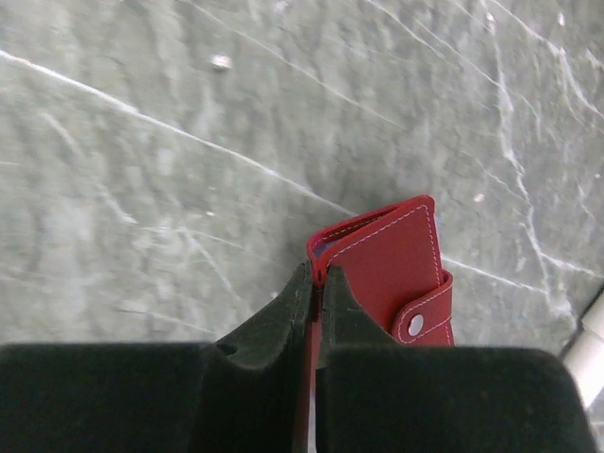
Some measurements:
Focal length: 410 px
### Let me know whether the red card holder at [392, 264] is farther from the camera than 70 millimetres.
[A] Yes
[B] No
A

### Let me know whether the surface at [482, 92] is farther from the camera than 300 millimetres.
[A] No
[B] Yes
A

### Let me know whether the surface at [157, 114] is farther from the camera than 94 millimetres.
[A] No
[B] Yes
B

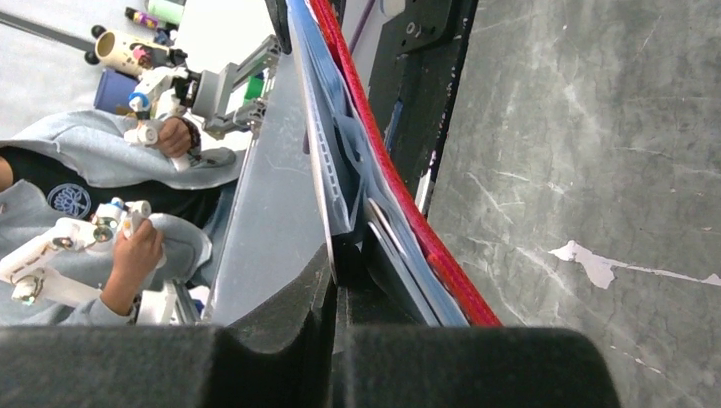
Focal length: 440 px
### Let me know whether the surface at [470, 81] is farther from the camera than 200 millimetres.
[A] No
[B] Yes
B

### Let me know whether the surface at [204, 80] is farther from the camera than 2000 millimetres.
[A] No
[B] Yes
A

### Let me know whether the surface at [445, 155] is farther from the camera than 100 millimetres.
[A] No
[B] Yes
B

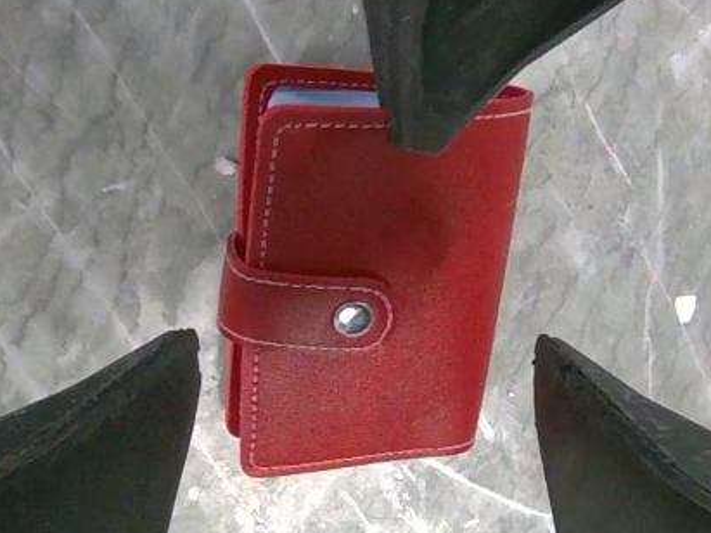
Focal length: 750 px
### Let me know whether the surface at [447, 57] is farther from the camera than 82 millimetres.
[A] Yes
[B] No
A

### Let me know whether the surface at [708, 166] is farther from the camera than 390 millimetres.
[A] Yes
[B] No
B

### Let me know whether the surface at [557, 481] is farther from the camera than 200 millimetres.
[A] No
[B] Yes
A

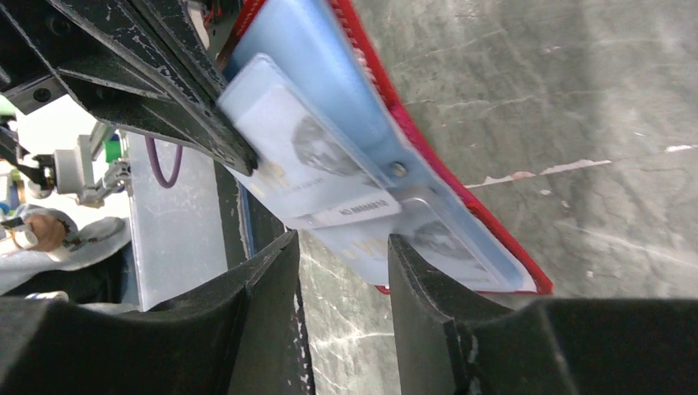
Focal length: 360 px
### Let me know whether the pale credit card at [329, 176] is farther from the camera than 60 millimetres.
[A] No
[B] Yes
B

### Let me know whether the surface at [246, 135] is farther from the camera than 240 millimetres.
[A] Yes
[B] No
B

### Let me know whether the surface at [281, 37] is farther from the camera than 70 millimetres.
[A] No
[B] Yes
B

